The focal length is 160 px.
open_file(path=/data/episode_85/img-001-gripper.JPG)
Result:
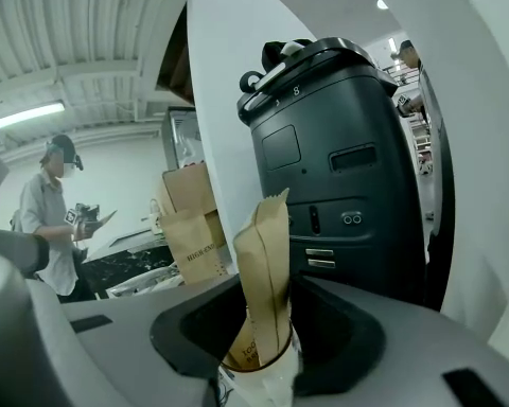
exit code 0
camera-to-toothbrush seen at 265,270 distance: 8.5 centimeters
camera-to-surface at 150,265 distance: 69.4 centimeters
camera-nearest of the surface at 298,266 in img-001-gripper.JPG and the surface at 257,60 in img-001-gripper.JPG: the surface at 298,266 in img-001-gripper.JPG
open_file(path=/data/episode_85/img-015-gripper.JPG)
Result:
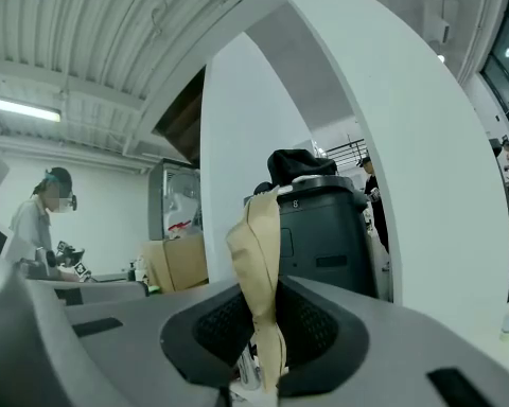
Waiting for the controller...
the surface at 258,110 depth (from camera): 145.8 centimeters
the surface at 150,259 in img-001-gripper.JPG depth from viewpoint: 70.2 centimeters
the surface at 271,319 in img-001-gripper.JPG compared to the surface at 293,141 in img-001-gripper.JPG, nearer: the surface at 271,319 in img-001-gripper.JPG
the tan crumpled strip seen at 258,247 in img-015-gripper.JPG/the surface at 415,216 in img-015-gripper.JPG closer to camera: the tan crumpled strip seen at 258,247 in img-015-gripper.JPG
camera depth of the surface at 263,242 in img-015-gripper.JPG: 9.0 centimeters
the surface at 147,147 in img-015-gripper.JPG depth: 227.6 centimeters
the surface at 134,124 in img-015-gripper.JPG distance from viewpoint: 174.3 centimeters
